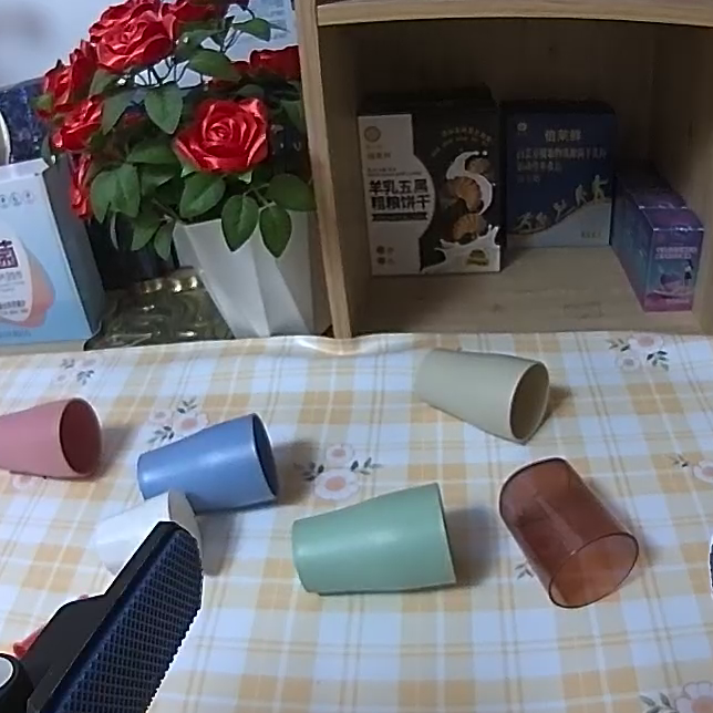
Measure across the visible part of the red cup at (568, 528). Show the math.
True size ≈ 6.1 cm
Edges: (526, 555), (604, 507)
Apparent size = √((604 - 526)² + (555 - 507)²) = 92 px
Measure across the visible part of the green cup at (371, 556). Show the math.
True size ≈ 6.2 cm
Edges: (362, 502), (378, 592)
Apparent size = √((378 - 362)² + (592 - 502)²) = 91 px
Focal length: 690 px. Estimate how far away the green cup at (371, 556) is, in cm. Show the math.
Depth = focal length × true size / apparent size = 690 × 6.2 / 91 = 47.0 cm
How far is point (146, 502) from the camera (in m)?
0.459
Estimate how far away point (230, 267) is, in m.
0.666
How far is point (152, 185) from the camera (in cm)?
55.8
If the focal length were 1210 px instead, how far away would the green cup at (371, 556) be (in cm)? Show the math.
Depth = focal length × true size / apparent size = 1210 × 6.2 / 91 = 82.4 cm
